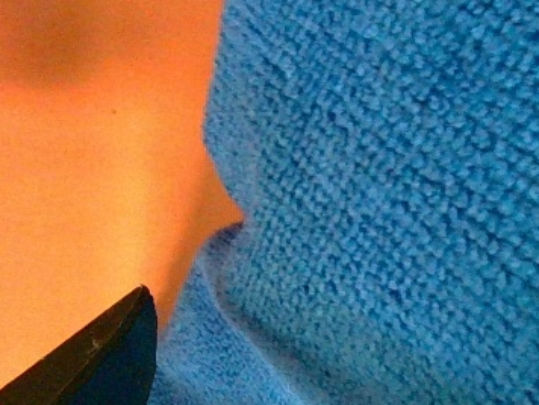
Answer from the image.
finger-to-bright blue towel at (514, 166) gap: 42 mm.
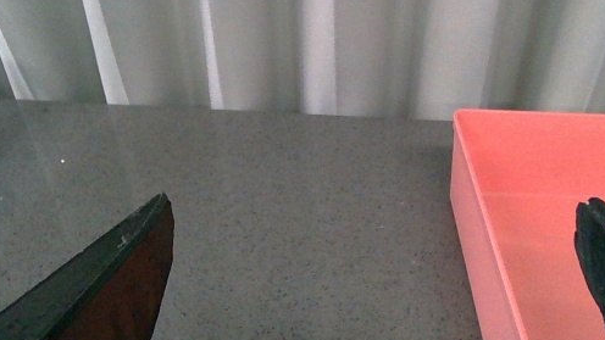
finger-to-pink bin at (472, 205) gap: 334 mm.
